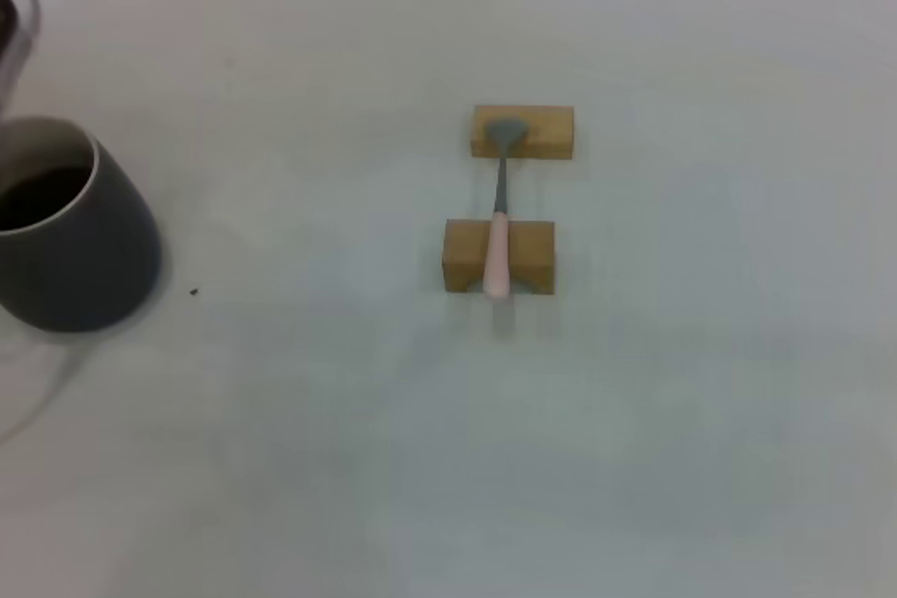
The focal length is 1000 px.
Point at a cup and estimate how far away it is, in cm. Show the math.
Pixel: (66, 247)
Edge pixels: (77, 126), (77, 331)
Size in pixels = 331 - 126 = 205 px
Physical size ≈ 10.7 cm
Depth = focal length · physical size / size in pixels = 1000 · 10.7 / 205 = 52.2 cm
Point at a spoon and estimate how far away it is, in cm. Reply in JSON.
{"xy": [500, 223], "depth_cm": 54.4}
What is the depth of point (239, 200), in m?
0.593
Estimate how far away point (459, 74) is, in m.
0.637
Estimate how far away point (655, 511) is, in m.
0.493
